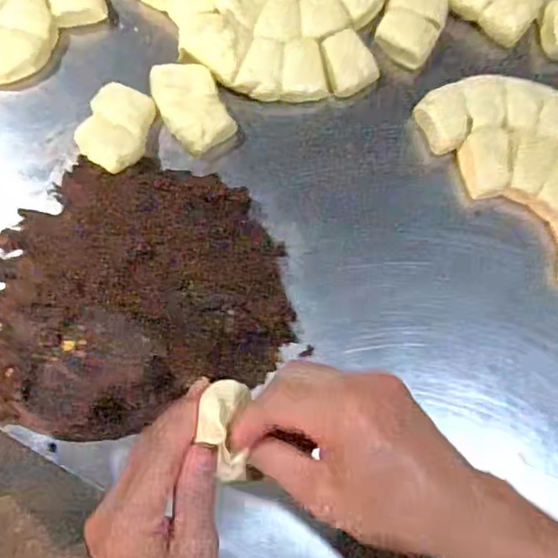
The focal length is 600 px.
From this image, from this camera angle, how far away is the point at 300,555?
19.78 inches

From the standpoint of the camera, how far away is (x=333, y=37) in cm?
64.0

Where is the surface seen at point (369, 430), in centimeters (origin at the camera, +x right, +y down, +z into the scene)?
(4.0, 6.9, 27.0)

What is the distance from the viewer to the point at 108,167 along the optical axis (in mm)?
561

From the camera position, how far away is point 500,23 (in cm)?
66.2

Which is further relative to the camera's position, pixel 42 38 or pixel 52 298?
pixel 42 38

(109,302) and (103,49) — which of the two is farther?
(103,49)

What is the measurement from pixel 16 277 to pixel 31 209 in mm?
72

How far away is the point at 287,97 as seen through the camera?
2.046ft

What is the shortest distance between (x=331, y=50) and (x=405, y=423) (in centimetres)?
47.0

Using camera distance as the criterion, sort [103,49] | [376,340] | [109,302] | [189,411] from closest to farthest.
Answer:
1. [189,411]
2. [109,302]
3. [376,340]
4. [103,49]

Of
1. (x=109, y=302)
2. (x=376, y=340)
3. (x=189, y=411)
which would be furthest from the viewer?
(x=376, y=340)

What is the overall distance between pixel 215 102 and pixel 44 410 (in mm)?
332

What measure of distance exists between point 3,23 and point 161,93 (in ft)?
0.580

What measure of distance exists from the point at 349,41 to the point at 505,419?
407 mm

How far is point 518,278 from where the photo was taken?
1.983ft

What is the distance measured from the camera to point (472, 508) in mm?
271

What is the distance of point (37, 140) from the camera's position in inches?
23.16

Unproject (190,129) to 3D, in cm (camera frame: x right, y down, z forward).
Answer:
(-9.0, -14.6, 59.1)

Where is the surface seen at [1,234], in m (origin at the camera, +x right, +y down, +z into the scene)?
(-0.269, -0.042, 0.557)

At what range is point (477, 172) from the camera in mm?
616

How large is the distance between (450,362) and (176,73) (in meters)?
0.391

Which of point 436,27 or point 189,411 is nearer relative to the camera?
point 189,411
